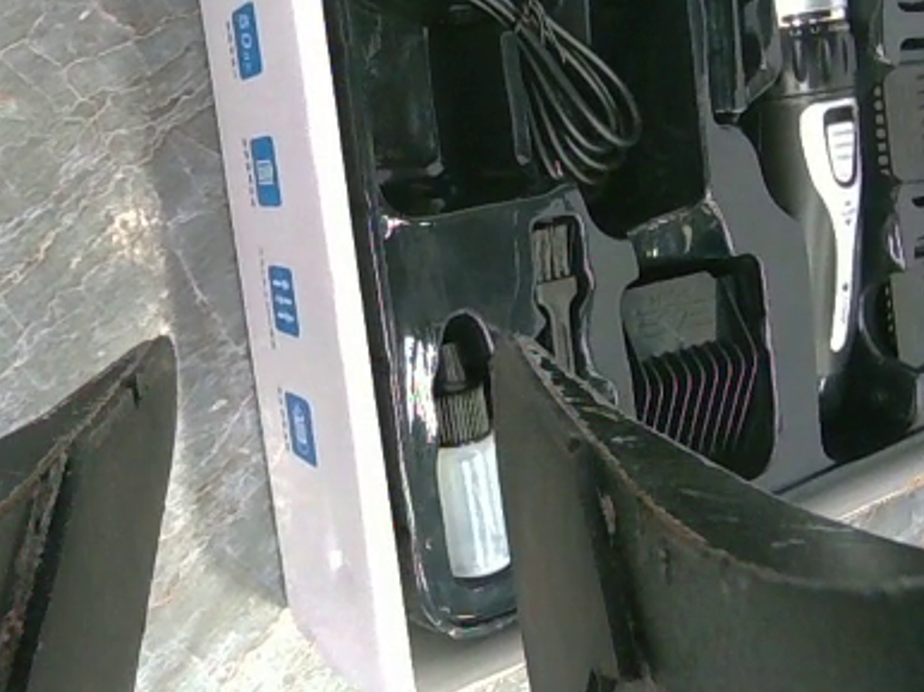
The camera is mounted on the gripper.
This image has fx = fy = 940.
Cropping steadily from the left border, which object starts losing pixels first: the black-and-silver clipper seen at column 810, row 123 or the small cylinder seen at column 472, row 470? The small cylinder.
If the image were mirrored left-to-right, which side would the black-and-silver clipper seen at column 810, row 123 be on relative to the small cylinder seen at column 472, row 470, left or right? Left.
If this photo were rotated 180 degrees, which would then sit nearer the top edge, the small cylinder seen at column 472, row 470 or the black-and-silver clipper seen at column 810, row 123? The small cylinder.
In OpenGL-style texture coordinates with v = 0 at the bottom of the image, which has the smaller v, the black-and-silver clipper seen at column 810, row 123 or the small cylinder seen at column 472, row 470? The small cylinder.
